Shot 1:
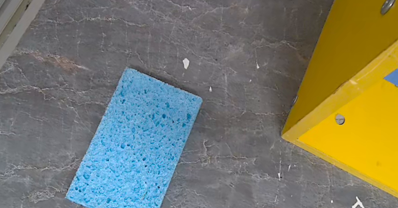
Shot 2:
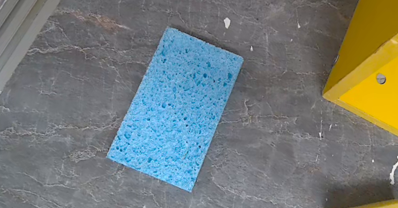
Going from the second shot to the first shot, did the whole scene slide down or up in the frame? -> down
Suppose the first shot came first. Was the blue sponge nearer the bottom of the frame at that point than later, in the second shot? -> yes
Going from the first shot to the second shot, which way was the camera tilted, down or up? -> down
